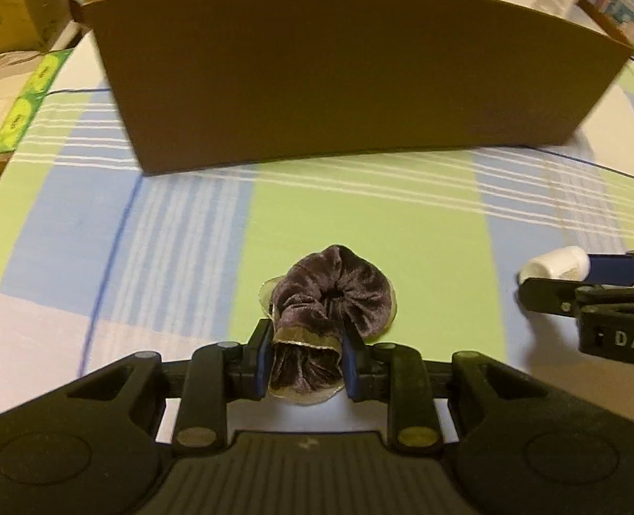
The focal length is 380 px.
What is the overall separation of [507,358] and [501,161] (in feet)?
0.483

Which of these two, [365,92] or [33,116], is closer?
[365,92]

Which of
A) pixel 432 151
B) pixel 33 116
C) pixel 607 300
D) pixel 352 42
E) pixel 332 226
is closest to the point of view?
pixel 607 300

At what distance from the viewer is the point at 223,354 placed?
10.0 centimetres

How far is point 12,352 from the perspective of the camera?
15.3 cm

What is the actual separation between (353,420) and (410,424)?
0.109m

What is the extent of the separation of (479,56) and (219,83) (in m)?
0.139

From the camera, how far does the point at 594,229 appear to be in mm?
238

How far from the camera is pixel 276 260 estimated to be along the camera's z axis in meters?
0.199

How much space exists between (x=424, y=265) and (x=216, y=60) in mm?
153

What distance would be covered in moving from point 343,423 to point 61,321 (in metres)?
0.154

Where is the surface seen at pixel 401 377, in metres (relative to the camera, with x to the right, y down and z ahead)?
(0.020, 0.029, 0.086)

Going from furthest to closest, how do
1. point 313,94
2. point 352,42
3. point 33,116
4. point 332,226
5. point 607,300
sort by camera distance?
point 33,116, point 332,226, point 313,94, point 352,42, point 607,300

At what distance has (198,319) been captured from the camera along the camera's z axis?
18.0cm

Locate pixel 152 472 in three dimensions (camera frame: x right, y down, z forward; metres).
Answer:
(-0.026, 0.035, 0.049)

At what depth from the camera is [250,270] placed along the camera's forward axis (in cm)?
19.5

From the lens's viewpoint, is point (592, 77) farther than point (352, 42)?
Yes

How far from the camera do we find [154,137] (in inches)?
7.30

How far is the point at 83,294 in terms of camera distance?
17.6cm

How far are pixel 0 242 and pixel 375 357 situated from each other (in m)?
0.234

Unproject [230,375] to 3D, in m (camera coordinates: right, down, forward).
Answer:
(-0.024, 0.033, 0.099)

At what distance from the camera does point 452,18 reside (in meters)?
0.148
